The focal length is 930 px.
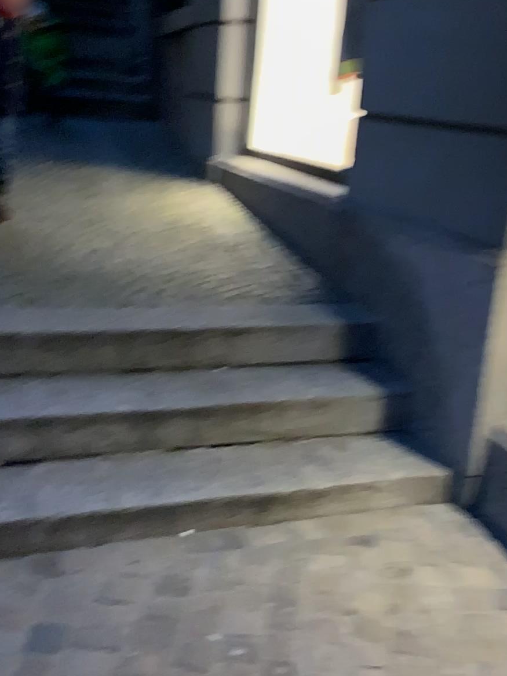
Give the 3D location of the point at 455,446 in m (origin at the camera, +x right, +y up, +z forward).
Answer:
(0.60, -0.32, 2.76)

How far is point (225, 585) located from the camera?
2275mm

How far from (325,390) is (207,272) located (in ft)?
3.56

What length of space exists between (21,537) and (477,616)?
3.77 feet

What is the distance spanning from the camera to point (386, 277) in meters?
2.76

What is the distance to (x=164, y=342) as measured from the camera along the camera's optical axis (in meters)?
3.02

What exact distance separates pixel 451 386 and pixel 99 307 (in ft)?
3.76

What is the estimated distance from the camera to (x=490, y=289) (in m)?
2.69

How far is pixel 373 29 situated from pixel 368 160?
0.40m

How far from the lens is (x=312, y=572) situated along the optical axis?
92.9 inches

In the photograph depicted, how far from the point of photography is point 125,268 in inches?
149

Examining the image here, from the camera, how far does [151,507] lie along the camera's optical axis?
253cm

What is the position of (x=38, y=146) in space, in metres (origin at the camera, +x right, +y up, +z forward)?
(-0.93, 0.83, 4.05)

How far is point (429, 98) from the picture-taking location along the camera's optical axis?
2733 millimetres

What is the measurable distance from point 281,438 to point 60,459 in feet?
2.23

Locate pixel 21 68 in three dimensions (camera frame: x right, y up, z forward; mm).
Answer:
(-974, 1129, 3909)

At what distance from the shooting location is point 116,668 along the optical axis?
6.38 feet
